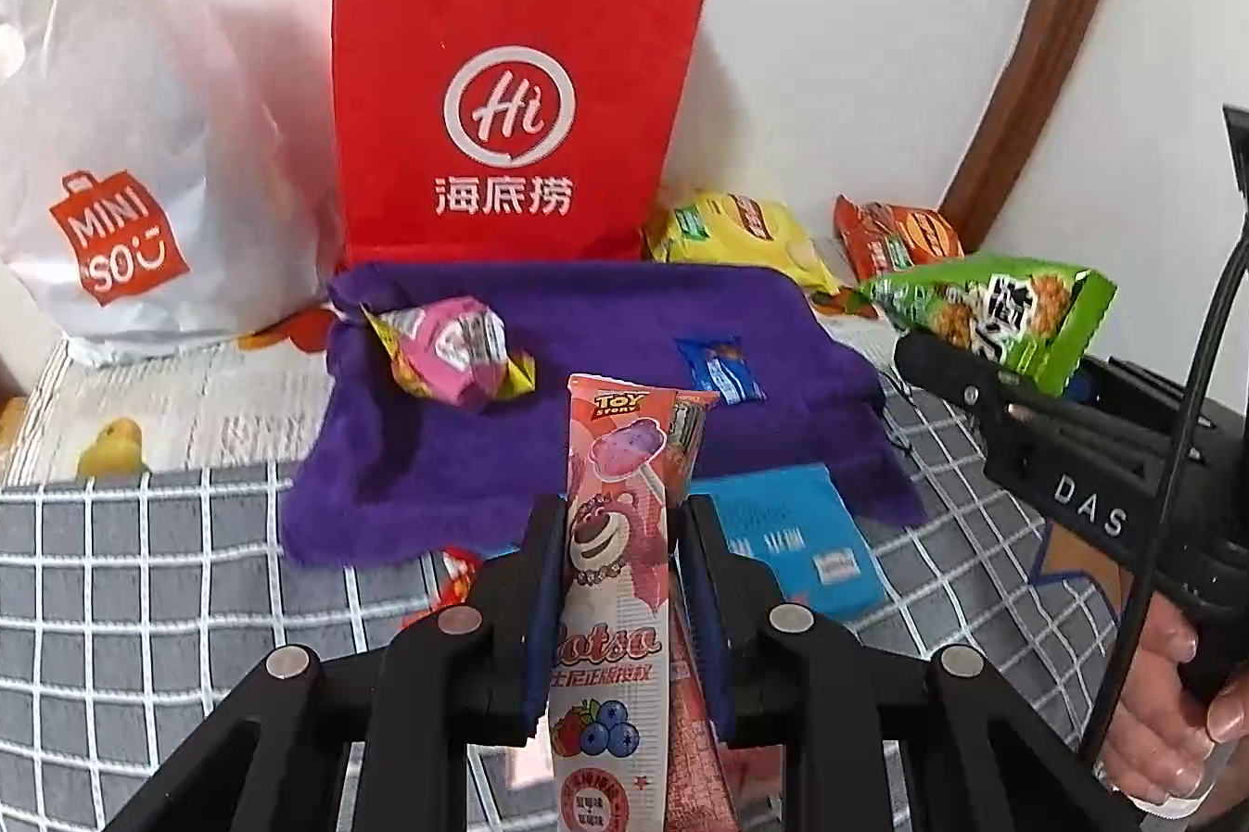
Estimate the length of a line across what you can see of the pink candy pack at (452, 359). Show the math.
Actual size ≈ 6.1 cm
Edges: (444, 300), (460, 408)
Size in the image = sqrt((460 - 444)^2 + (408 - 300)^2) = 109 px
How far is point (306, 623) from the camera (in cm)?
23.2
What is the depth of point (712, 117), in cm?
49.0
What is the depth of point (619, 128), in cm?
36.3
